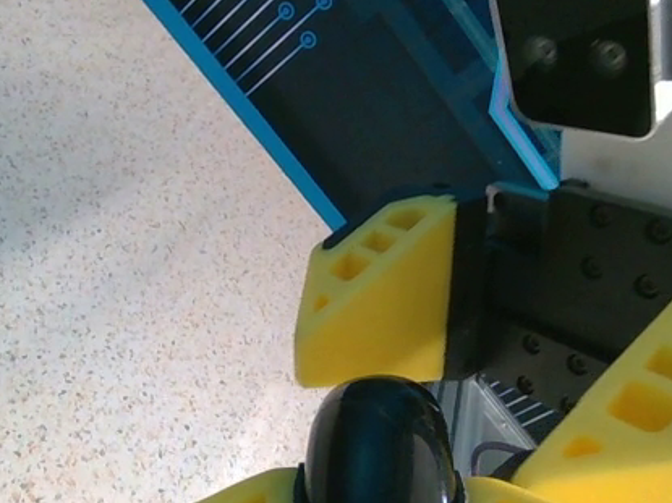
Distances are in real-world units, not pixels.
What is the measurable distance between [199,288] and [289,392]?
10.4 cm

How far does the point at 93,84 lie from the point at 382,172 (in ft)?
1.07

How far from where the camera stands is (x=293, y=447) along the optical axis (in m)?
0.45

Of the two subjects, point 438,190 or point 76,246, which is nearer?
point 438,190

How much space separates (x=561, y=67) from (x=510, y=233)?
0.06 meters

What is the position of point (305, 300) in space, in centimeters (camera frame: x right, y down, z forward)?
(-0.8, 1.3, 16.3)

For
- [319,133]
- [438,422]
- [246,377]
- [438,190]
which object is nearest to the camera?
[438,422]

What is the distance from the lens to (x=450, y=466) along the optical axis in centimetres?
7.9

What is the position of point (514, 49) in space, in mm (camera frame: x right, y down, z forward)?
(45, -51, 159)

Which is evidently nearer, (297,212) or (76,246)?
(76,246)

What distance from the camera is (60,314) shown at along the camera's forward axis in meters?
0.37

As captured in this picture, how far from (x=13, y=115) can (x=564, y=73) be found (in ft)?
1.26

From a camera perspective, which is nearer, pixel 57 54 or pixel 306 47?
pixel 57 54

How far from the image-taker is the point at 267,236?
583 mm

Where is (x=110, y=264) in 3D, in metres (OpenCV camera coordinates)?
(-0.146, 0.009, 0.419)

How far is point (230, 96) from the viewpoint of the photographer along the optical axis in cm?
69.3

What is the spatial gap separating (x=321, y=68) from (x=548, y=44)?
1.858ft

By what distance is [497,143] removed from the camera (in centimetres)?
67.5

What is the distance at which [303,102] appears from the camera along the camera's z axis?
0.71 m

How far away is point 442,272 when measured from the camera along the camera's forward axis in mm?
179

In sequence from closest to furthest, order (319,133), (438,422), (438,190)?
(438,422), (438,190), (319,133)

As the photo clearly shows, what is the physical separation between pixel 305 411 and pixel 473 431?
11.16 inches

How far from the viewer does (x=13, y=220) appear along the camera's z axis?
1.246ft
